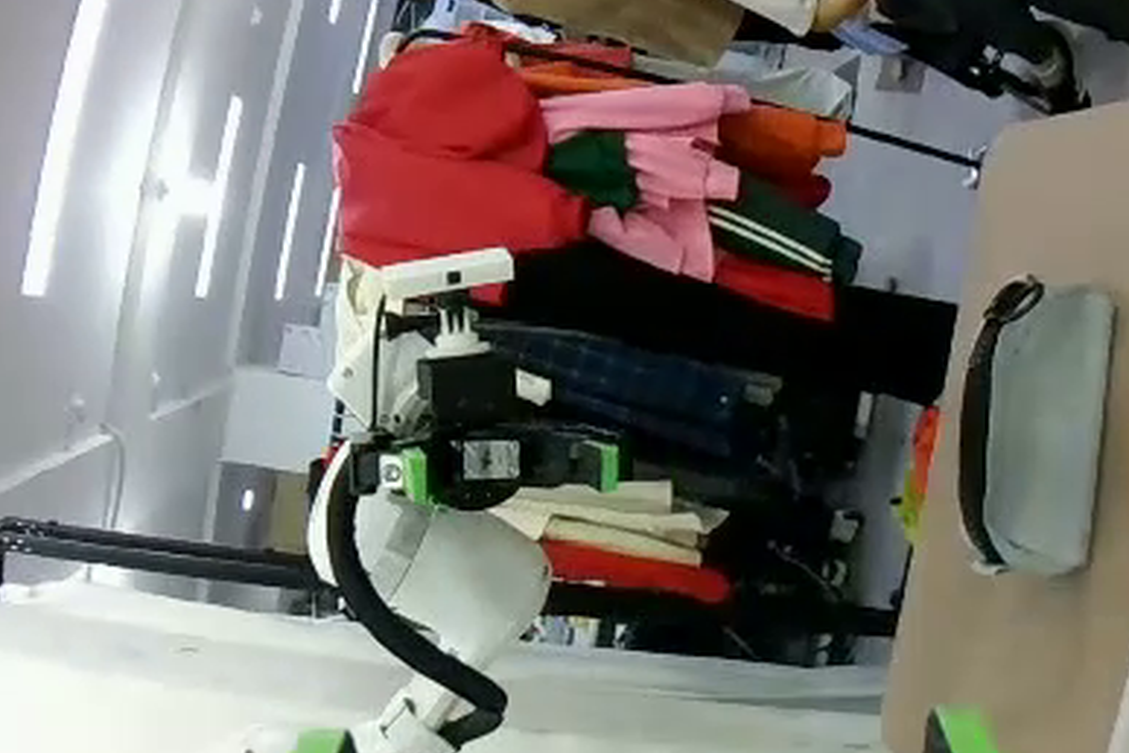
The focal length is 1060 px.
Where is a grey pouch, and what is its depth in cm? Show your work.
Location: (1037, 380)
Edges: (1016, 570), (1045, 286)
Span in the image = sqrt((1045 - 1016)^2 + (570 - 286)^2) = 285 px
Real span ≈ 20.6 cm
Distance = focal length * real span / span in the image = 1060 * 20.6 / 285 = 76.6 cm
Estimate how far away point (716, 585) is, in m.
2.045
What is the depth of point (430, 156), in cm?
177.4
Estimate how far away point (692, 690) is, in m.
2.245
